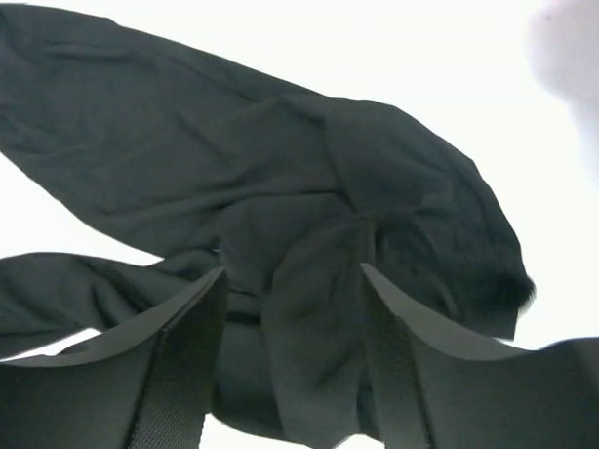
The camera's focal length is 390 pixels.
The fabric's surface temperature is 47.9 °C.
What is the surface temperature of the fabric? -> The fabric's surface temperature is 47.9 °C.
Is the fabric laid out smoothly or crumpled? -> Crumpled
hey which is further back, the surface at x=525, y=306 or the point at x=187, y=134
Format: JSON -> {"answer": "point at x=187, y=134"}
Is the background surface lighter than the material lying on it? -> Yes, it's much lighter
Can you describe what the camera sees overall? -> A dark, blackish-green piece of fabric lies crumpled on a bright white surface. Two dark gripper fingers reach in from the bottom of the view, one on each side, and a soft grey shadow or blur shows at the upper right.
